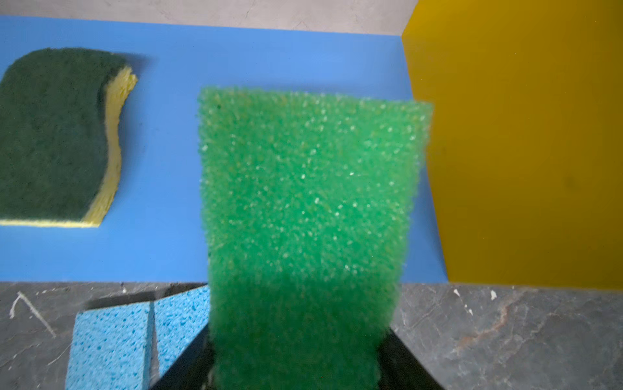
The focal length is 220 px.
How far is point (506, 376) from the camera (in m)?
0.250
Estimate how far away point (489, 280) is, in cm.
11.1
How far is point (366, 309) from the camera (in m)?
0.068
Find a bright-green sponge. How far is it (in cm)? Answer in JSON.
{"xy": [312, 163], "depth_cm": 6.0}
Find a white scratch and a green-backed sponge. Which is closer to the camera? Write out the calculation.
White scratch: pixel (40, 316), depth ≈ 24.6 cm
Green-backed sponge: pixel (66, 90), depth ≈ 13.8 cm
Comparison: 13.8 < 24.6
Answer: green-backed sponge
